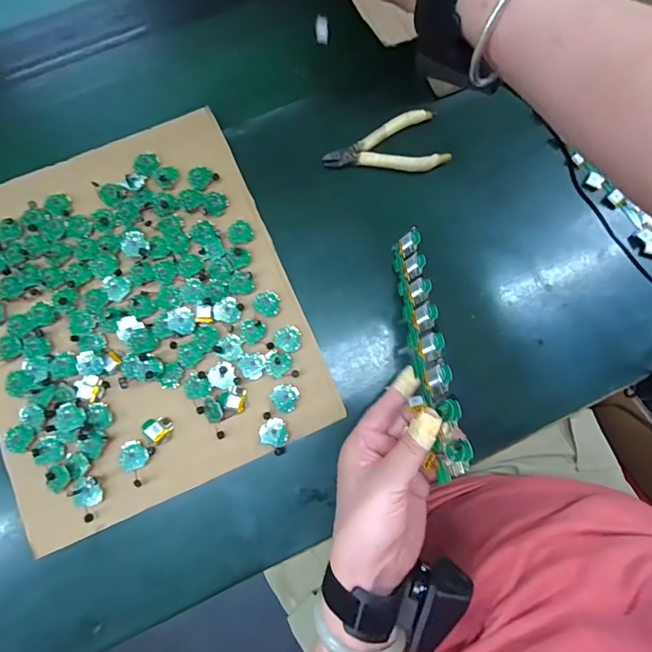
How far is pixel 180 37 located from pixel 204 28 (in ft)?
0.11

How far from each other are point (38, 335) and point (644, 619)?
497mm

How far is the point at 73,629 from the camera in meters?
0.33

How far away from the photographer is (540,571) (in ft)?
1.01

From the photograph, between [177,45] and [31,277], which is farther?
[177,45]

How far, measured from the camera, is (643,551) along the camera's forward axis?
0.975ft

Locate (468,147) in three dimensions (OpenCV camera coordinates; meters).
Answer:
(0.147, -0.184, 0.412)

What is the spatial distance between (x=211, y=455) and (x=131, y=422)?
0.08 m

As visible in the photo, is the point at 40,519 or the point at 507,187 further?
the point at 507,187

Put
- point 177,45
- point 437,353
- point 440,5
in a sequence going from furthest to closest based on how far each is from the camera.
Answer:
point 177,45
point 437,353
point 440,5

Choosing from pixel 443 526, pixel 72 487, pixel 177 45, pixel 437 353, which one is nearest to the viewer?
pixel 437 353

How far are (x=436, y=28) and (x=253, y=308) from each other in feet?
0.83

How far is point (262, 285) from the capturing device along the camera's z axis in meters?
0.39

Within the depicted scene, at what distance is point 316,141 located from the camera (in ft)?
1.36

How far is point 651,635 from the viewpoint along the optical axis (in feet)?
0.73

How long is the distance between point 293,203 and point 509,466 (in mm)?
394

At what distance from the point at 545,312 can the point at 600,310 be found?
0.05 meters

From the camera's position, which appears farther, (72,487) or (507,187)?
(507,187)

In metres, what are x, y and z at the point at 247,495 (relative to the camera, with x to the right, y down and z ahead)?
(-0.070, 0.152, 0.360)

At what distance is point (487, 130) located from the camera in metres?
0.41

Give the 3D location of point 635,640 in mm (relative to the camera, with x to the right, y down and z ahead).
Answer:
(175, 177, 226)

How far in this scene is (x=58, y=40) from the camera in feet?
1.56

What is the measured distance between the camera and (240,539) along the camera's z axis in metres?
0.35
